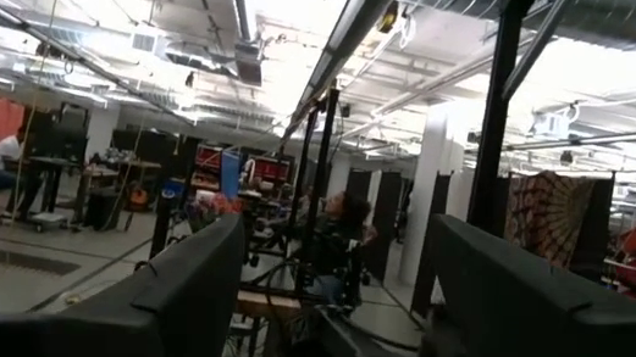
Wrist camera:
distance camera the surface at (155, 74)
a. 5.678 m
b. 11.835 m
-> a
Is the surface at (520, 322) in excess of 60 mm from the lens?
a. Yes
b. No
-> a
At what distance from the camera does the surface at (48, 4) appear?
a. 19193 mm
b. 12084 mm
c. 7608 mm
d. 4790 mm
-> d
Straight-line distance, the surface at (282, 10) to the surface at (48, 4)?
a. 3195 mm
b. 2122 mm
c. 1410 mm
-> a
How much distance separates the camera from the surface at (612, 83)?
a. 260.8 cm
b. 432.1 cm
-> b
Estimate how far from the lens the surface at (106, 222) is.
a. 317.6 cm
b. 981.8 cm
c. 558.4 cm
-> c
